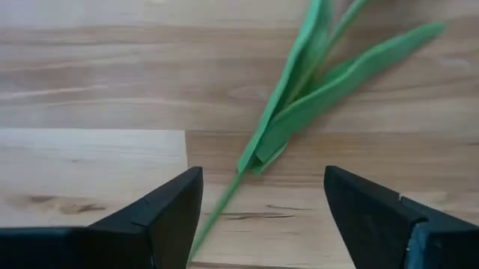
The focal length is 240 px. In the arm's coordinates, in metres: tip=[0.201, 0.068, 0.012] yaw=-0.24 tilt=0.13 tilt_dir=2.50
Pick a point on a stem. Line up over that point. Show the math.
Stem: at (224, 202)
Going straight down, the gripper lands at: (269, 155)
Offset right in the picture ≈ -0.025 m
Offset up in the picture ≈ -0.032 m
Picture right, in the arm's axes = (cos(yaw), sin(yaw)) = (cos(-0.24), sin(-0.24)) = (0.971, -0.238)
Picture up, in the arm's axes = (-sin(yaw), cos(yaw)) = (0.238, 0.971)
Move = offset right × picture right + offset up × picture up = -0.025 × (0.971, -0.238) + (-0.032) × (0.238, 0.971) = (-0.032, -0.025) m
Goal = tip + move = (0.201, 0.068) + (-0.032, -0.025) = (0.169, 0.043) m
Length of the move = √((-0.032)² + (-0.025)²) = 0.041 m
Already lined up (within 0.02 m)? 0.041 ≥ 0.02, so no
